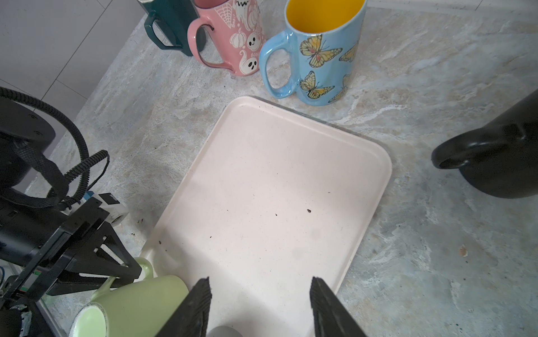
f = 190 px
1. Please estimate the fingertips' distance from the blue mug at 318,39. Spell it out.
Twenty-two centimetres.
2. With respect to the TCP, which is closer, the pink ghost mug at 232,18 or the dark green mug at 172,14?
The pink ghost mug.
